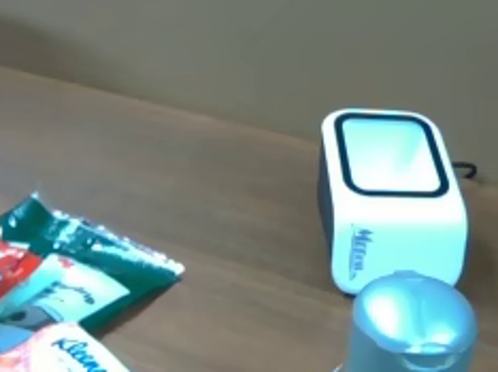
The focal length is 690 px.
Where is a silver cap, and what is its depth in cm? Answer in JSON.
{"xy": [416, 330], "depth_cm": 16.7}
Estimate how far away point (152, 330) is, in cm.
40.3
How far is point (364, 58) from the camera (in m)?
0.64
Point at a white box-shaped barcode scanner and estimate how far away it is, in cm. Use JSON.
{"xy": [392, 207], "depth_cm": 44.5}
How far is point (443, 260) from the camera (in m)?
0.45
